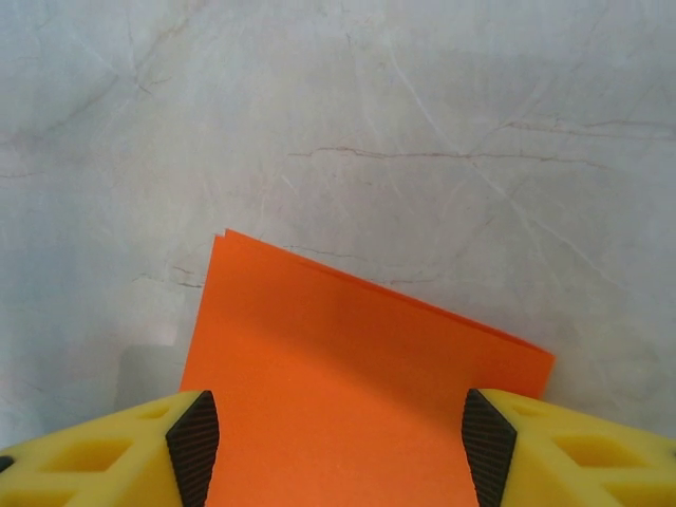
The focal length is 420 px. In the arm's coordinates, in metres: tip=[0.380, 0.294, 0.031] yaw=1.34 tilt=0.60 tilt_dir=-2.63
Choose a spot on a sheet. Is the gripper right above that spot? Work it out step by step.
Sheet: at (349, 359)
Going straight down, the gripper lands at: (366, 387)
Offset right in the picture ≈ -0.005 m
Offset up in the picture ≈ 0.007 m
Picture right, in the arm's axes = (cos(yaw), sin(yaw)) = (cos(1.34), sin(1.34)) = (0.229, 0.973)
Picture up, in the arm's axes = (-sin(yaw), cos(yaw)) = (-0.973, 0.229)
Move = offset right × picture right + offset up × picture up = -0.005 × (0.229, 0.973) + 0.007 × (-0.973, 0.229) = (-0.008, -0.003) m
Target = tip + move = (0.380, 0.294) + (-0.008, -0.003) = (0.372, 0.291) m
Length of the move = √((-0.008)² + (-0.003)²) = 0.009 m
Lined up (within 0.02 m)? 0.009 < 0.02, so yes
